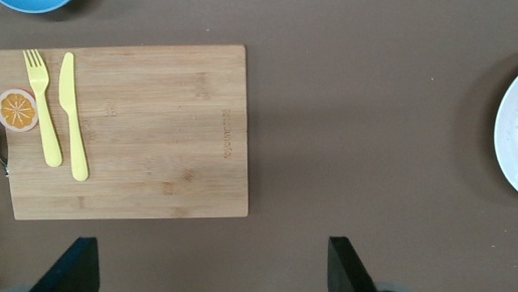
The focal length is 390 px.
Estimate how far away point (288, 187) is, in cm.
55.3
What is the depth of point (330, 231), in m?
0.565
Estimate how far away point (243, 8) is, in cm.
51.0
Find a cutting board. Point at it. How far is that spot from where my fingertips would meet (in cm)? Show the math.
Where the fingertips would meet: pixel (214, 245), depth ≈ 16.4 cm
Cutting board: pixel (155, 135), depth ≈ 52.6 cm
Ahead = object depth - fingertip depth = 52.6 - 16.4 = 36.2 cm
Right of the fingertips ≈ -10.2 cm
Down from the fingertips ≈ -1.2 cm
Straight-line distance = sqrt(ahead^2 + right^2 + down^2) = sqrt(36.2^2 + (-10.2)^2 + (-1.2)^2) = 37.6 cm
